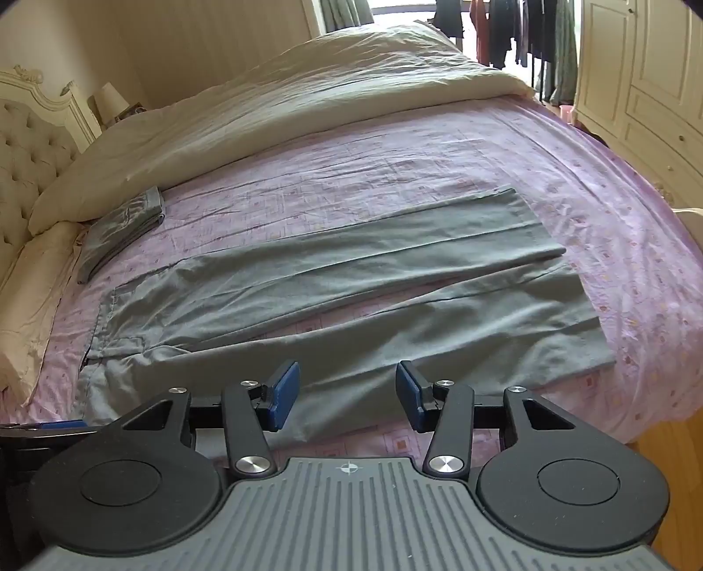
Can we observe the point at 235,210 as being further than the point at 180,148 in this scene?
No

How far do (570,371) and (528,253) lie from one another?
0.615 feet

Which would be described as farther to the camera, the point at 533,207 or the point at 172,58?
the point at 172,58

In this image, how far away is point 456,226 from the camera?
50.3 centimetres

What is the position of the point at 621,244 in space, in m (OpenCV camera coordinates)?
(0.466, -0.084, 0.411)

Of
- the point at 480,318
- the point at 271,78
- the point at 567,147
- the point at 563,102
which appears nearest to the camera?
the point at 480,318

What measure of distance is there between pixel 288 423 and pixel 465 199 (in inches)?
18.00

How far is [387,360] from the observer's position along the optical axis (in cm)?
38.3

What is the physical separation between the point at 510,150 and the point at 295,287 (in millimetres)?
562

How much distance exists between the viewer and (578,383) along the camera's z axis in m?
0.31

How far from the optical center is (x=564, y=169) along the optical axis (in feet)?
1.85

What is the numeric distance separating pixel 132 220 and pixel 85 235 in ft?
1.16

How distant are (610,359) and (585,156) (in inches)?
21.55

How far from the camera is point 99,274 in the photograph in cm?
66.5

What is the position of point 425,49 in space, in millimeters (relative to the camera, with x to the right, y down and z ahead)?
(301, -954, 995)

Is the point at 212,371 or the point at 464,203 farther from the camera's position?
the point at 464,203

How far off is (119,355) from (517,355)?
0.62 m

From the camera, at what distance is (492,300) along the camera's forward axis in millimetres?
409

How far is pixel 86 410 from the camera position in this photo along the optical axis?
40.5 cm

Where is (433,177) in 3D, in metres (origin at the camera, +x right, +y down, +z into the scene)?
(0.166, -0.230, 0.604)

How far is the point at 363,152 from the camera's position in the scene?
717mm

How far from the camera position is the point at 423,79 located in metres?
0.83

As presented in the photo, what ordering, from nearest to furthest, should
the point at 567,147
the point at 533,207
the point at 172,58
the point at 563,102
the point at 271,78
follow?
the point at 533,207, the point at 567,147, the point at 271,78, the point at 172,58, the point at 563,102
